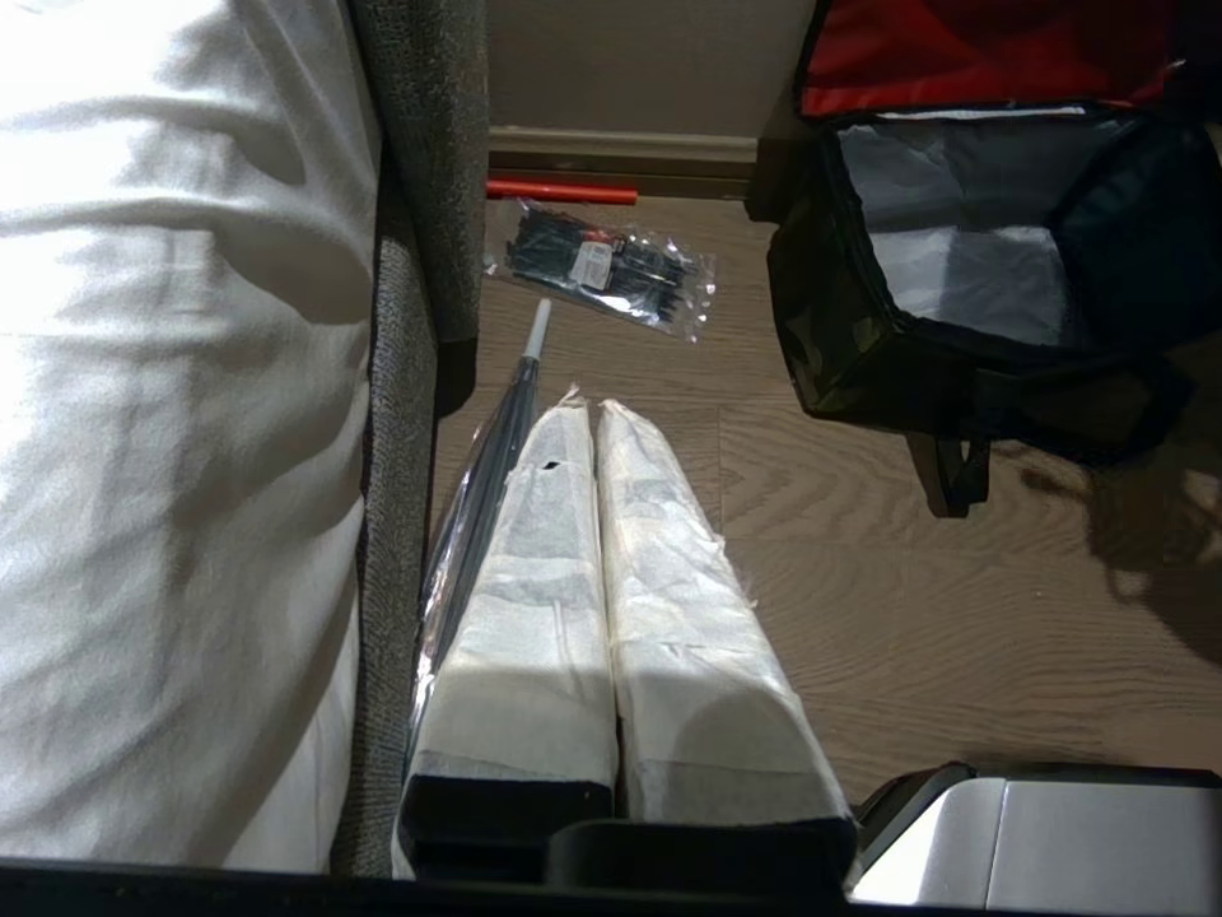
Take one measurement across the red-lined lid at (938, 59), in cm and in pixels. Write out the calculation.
Actual span ≈ 27.8 cm
Endpoints: (807, 59), (1169, 59)
Span in the image = 1169 - 807 = 362 px
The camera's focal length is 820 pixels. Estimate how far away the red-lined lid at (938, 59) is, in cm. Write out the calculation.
Depth = focal length * actual span / span in the image = 820 * 27.8 / 362 = 63.0 cm
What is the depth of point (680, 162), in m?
0.832
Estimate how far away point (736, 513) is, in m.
0.753
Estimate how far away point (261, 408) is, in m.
0.268
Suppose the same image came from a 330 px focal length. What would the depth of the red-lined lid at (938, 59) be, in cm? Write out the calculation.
Depth = focal length * actual span / span in the image = 330 * 27.8 / 362 = 25.3 cm
